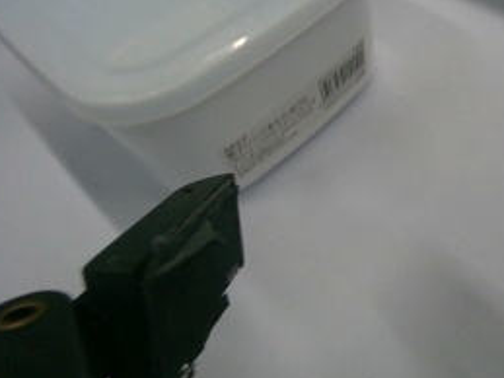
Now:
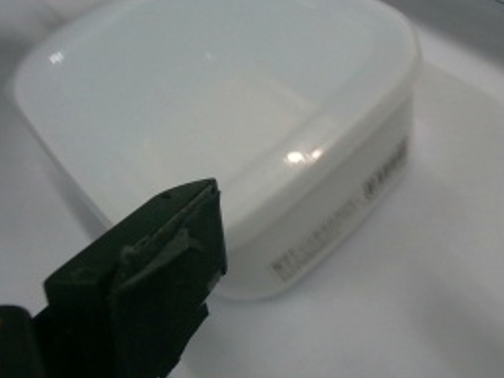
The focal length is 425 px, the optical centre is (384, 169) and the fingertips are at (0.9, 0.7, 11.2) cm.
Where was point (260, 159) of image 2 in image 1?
[204, 36]
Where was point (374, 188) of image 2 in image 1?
[331, 91]
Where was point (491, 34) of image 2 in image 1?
out of view
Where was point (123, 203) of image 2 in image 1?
[84, 82]
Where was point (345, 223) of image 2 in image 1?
[301, 123]
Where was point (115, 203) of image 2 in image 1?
[76, 82]
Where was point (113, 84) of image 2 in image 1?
out of view
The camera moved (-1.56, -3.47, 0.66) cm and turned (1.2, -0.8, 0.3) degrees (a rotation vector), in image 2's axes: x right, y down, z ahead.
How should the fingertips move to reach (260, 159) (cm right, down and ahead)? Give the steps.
In image 1: (204, 36)
Lens distortion: small
With the camera's turn undone = (204, 36) rotated by (-1.2, 0.8, -0.3) degrees = (211, 47)
Shift in y = 47 - 159 = -112 px
Pixels from centre = 47 - 169 = -122 px
Depth = (focal length * move down - pixels from centre * move ahead) / shift = (425 * (-3.47) - (-122) * 0.66) / (-112) = (-1474.75 - (-80.52)) / (-112) = -1394.23 / (-112) = 12.4 cm
Right of the camera = (x - centre x) * depth / focal length = (260 - 384) * 12.4 / 425 = -3.6 cm
Down from the camera = (y - centre y) * depth / focal length = (159 - 169) * 12.4 / 425 = -0.3 cm
Offset = (right, down, depth) - fingertips = (-3.6, -0.3, 12.4) - (0.9, 0.7, 11.2) = (-4.5, -1.0, 1.2) cm
If I closed now, would that point be between the fingertips? maybe
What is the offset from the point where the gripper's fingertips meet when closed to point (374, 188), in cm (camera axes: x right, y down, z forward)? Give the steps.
In image 1: (331, 91)
Lens distortion: small
With the camera's turn undone = (331, 91) rotated by (-1.2, 0.8, -0.3) degrees = (337, 101)
Shift in y = 101 - 188 = -87 px
Pixels from centre = 101 - 169 = -68 px
Depth = (focal length * move down - pixels from centre * move ahead) / shift = (425 * (-3.47) - (-68) * 0.66) / (-87) = (-1474.75 - (-44.88)) / (-87) = -1429.87 / (-87) = 16.4 cm
Right of the camera = (x - centre x) * depth / focal length = (374 - 384) * 16.4 / 425 = -0.4 cm
Down from the camera = (y - centre y) * depth / focal length = (188 - 169) * 16.4 / 425 = 0.7 cm
Offset = (right, down, depth) - fingertips = (-0.4, 0.7, 16.4) - (0.9, 0.7, 11.2) = (-1.3, 0.0, 5.2) cm
If I closed now, would that point be between the fingertips? no
